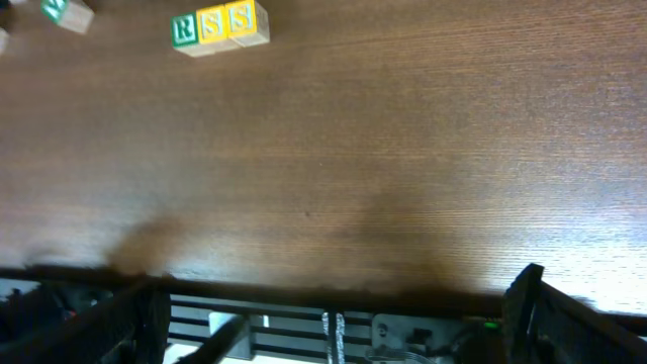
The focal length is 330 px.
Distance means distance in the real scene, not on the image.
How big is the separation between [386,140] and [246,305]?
0.22 m

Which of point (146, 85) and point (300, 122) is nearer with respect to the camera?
point (300, 122)

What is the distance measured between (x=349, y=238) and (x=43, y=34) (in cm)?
44.7

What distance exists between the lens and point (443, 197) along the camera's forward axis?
30.1 cm

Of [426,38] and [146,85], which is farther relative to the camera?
[146,85]

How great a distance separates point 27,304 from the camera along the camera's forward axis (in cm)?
36.1

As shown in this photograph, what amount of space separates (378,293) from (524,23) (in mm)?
274

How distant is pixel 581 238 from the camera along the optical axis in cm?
27.6

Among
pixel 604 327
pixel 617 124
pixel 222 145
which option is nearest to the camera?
pixel 604 327

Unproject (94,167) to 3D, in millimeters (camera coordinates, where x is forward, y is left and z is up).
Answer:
(403, 280, 17)

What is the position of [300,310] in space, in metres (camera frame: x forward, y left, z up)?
(0.332, 0.020, -0.132)

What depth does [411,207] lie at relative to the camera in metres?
0.31

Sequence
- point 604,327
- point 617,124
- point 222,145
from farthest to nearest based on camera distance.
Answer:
1. point 222,145
2. point 617,124
3. point 604,327

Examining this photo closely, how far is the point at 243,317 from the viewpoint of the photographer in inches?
13.62

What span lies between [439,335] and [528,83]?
0.23 m

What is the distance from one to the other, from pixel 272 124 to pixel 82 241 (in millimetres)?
303

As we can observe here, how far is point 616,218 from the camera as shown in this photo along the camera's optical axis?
268mm

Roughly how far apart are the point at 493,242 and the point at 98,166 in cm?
44.9

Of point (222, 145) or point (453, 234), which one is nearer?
point (453, 234)

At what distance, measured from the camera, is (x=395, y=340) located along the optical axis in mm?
301

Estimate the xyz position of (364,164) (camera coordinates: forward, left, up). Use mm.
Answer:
(317, -42, 16)

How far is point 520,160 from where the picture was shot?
0.28 m

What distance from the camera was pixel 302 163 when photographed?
333mm
